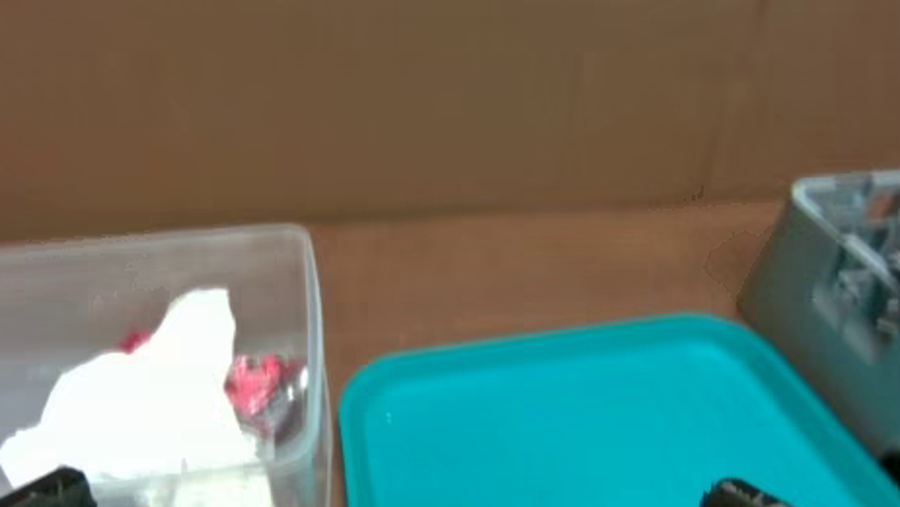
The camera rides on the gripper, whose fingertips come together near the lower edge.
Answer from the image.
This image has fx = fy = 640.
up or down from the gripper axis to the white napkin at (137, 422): Down
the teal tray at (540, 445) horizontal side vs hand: Right
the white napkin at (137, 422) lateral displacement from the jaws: 15.5 cm to the left
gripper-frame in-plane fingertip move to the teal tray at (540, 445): 8.8 cm to the right, 19.6 cm down
